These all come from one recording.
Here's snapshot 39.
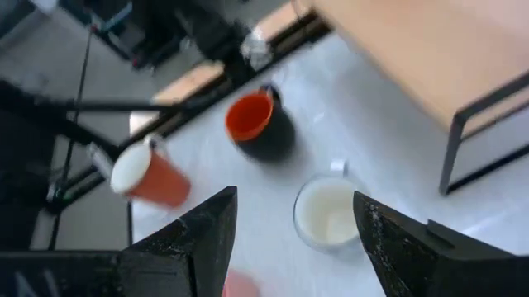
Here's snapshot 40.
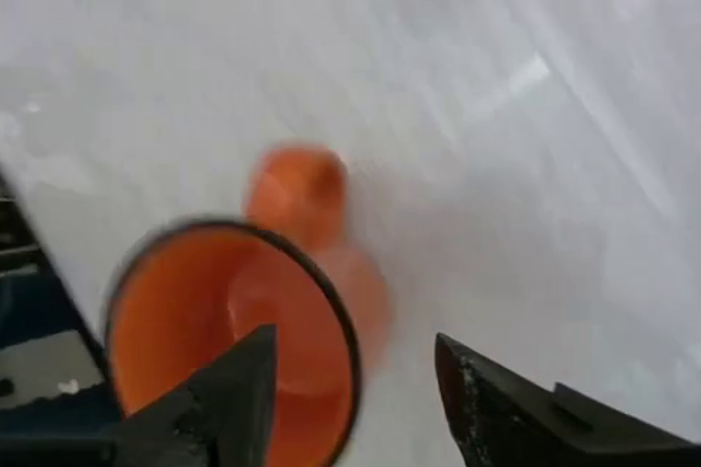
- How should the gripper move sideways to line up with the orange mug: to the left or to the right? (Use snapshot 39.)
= left
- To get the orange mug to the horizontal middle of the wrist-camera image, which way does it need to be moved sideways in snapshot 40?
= right
